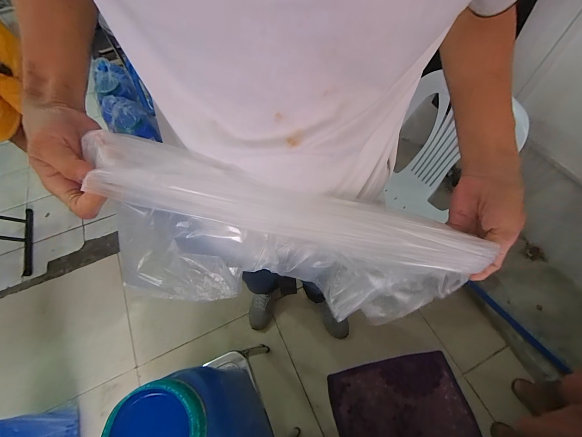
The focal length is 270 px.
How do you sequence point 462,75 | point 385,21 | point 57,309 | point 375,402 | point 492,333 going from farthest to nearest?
point 57,309
point 492,333
point 375,402
point 462,75
point 385,21

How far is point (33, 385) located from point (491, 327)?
1.938 metres

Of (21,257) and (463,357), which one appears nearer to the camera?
(463,357)

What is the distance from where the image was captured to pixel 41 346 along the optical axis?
3.988 ft

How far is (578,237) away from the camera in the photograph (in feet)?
3.385

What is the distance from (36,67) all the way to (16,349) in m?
1.504

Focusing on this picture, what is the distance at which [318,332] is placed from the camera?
3.942ft

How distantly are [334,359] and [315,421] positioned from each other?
22.8 centimetres

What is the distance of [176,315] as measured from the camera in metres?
1.269

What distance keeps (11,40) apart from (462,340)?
2.116m

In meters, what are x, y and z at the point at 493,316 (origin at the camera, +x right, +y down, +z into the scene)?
(0.874, 0.423, 1.176)

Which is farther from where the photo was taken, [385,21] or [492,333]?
[492,333]

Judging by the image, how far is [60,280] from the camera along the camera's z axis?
4.501 ft

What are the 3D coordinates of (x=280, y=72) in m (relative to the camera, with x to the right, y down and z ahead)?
(-0.008, -0.107, 0.200)

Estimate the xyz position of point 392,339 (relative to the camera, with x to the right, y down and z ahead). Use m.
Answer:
(0.426, 0.508, 1.151)

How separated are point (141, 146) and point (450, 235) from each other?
350 mm

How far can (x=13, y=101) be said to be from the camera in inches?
42.42

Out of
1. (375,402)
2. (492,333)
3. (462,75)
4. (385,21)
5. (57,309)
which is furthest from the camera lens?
(57,309)

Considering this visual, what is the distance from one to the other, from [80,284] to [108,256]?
0.178m

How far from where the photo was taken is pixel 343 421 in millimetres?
1025

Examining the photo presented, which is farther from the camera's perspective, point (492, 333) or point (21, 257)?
point (21, 257)

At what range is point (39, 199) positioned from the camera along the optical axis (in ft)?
5.280

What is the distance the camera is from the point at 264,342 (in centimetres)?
117.8
